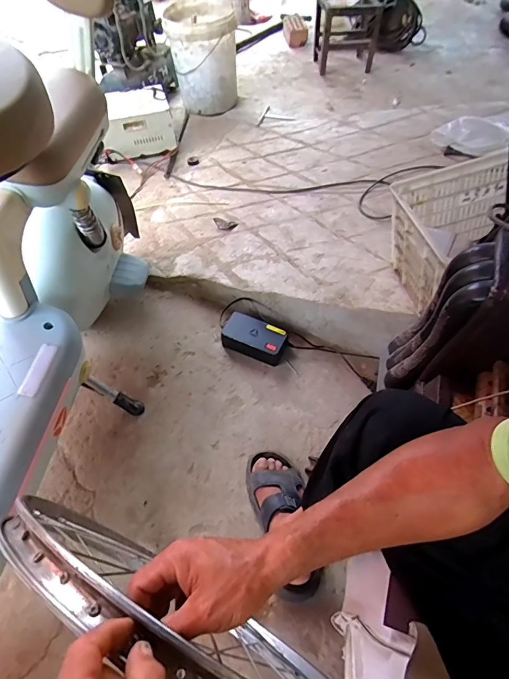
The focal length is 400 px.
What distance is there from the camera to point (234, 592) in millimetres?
315

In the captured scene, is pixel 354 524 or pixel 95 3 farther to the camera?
pixel 95 3

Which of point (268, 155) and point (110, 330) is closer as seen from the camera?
point (110, 330)

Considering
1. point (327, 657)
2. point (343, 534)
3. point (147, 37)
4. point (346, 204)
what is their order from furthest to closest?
point (147, 37)
point (346, 204)
point (327, 657)
point (343, 534)

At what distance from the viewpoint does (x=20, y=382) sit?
66.7 centimetres

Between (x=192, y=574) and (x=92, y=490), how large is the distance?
2.005 ft

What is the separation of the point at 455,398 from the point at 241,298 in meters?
0.623

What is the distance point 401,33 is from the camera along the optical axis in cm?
200.8

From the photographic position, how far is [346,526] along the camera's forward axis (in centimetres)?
34.8

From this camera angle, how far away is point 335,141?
1.459m

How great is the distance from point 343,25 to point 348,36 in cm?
9.9

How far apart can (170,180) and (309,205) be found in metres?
0.588

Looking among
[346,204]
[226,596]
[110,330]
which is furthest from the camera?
[346,204]

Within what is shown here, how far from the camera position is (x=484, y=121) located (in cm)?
117.7

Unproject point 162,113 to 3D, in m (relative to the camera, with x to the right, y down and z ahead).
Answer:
(-0.342, -0.835, 1.467)

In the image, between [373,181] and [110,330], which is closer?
[110,330]

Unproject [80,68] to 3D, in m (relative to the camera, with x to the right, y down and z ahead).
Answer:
(-0.371, -0.576, 0.844)

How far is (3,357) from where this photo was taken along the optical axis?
68.6 cm

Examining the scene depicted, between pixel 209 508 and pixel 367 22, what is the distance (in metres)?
2.285

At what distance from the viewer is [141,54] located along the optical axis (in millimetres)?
1705

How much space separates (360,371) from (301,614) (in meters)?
0.550

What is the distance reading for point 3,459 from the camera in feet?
1.983

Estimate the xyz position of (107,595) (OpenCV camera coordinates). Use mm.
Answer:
(-117, 204, 316)
